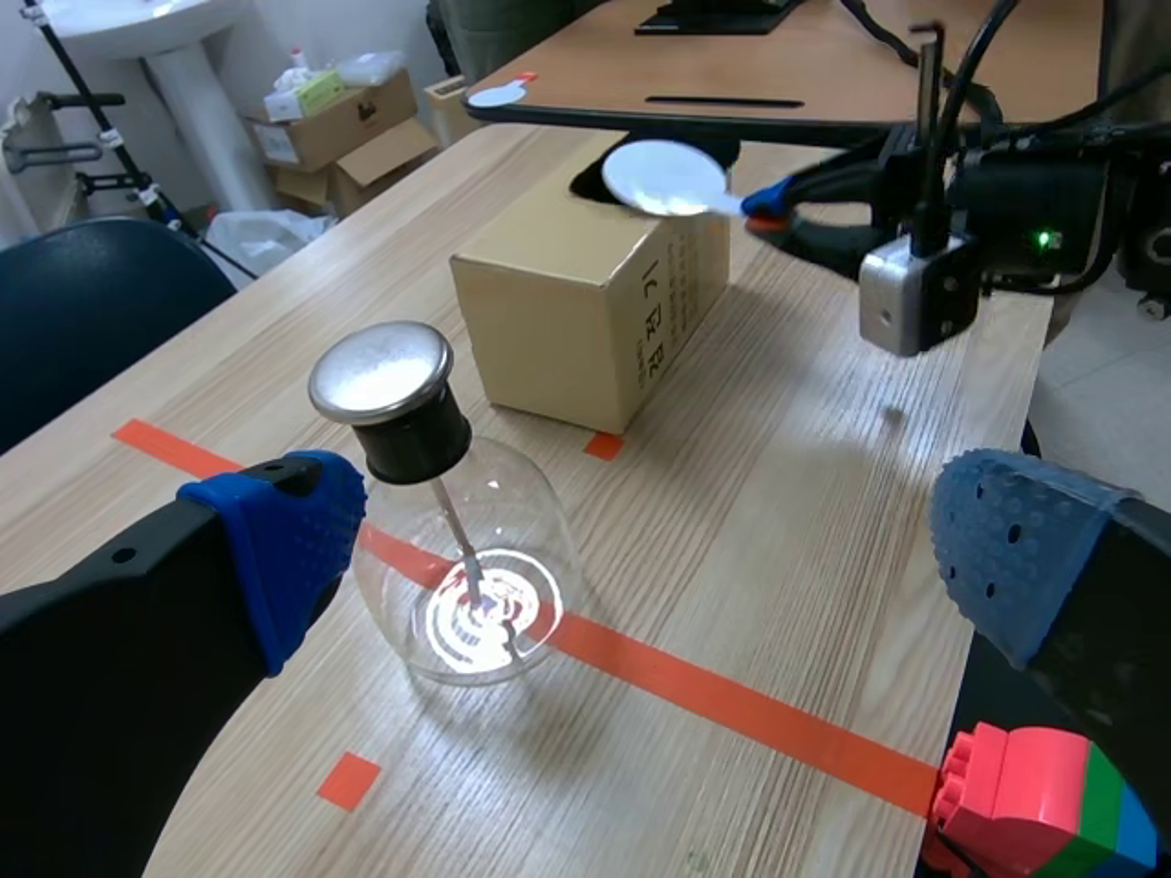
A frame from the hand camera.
Input: With the gripper opened to 3.8 centimetres, will the cap at (379, 383) fit between the fingers?
Output: No.
